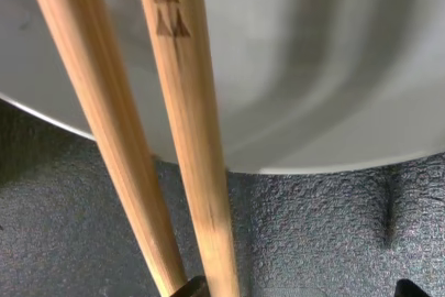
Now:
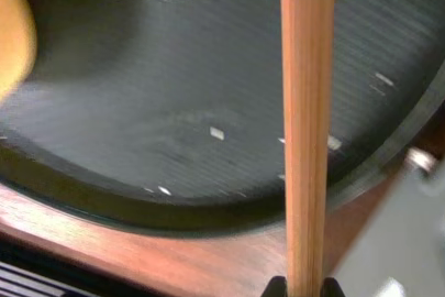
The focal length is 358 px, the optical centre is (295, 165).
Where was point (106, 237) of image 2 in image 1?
out of view
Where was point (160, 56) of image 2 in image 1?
hidden
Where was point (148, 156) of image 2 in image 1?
out of view
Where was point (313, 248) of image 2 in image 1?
moved
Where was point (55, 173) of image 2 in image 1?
out of view
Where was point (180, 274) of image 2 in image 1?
out of view
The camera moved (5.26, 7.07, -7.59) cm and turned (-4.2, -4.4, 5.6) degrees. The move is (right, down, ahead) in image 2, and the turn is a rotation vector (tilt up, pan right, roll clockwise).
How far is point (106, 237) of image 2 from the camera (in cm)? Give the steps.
In image 1: out of view, so can't triangulate
Depth ≈ 29.6 cm
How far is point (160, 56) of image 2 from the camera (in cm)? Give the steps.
In image 1: hidden, so can't triangulate
Depth ≈ 18.9 cm
